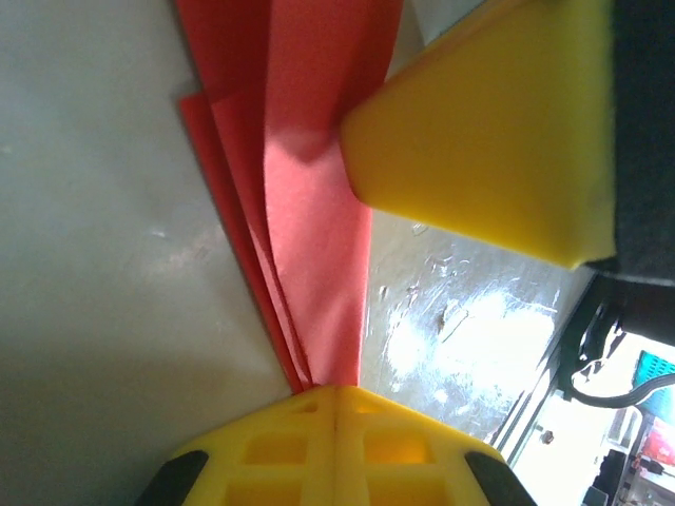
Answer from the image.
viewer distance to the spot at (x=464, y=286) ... 13 cm
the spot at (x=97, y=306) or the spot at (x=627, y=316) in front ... the spot at (x=97, y=306)
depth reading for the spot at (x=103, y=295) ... 5 cm
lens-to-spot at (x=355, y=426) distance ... 7 cm
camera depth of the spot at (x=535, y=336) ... 21 cm
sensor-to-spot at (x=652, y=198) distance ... 5 cm
